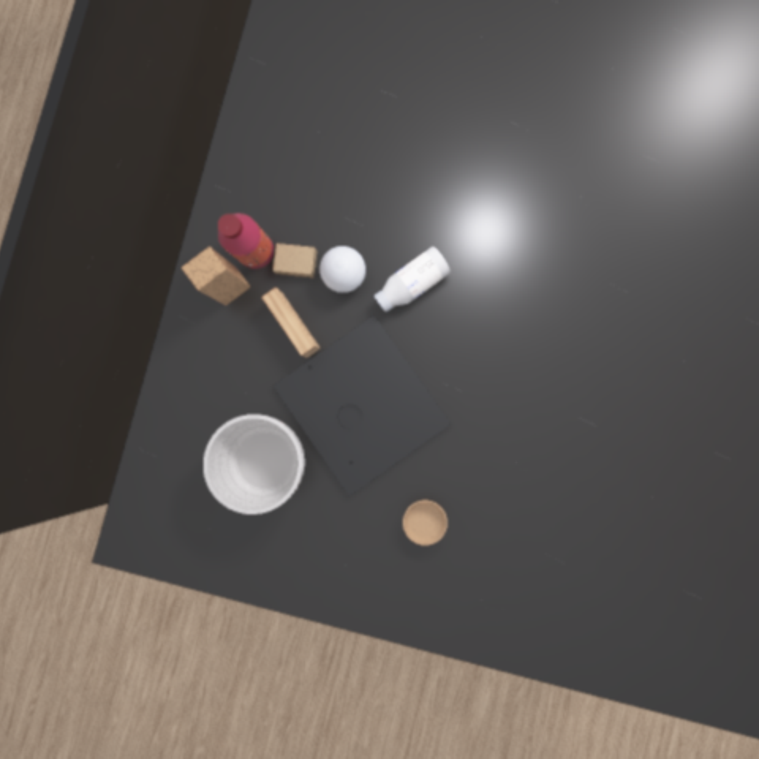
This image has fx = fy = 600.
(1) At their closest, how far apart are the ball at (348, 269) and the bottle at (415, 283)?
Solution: 27 mm.
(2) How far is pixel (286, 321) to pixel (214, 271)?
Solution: 124 mm.
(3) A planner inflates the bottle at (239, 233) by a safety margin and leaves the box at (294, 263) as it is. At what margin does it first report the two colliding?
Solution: 8 mm.
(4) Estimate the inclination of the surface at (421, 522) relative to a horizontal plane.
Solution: 0°.
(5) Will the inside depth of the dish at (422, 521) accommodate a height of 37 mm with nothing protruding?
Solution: Nope.
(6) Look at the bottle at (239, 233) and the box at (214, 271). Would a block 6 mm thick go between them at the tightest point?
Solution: Yep.
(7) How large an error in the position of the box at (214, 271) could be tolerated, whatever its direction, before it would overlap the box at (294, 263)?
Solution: 45 mm.
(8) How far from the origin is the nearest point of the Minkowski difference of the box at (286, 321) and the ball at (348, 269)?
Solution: 64 mm.
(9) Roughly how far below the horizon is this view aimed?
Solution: 84°.
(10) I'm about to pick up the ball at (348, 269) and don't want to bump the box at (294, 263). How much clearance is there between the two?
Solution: 17 mm.
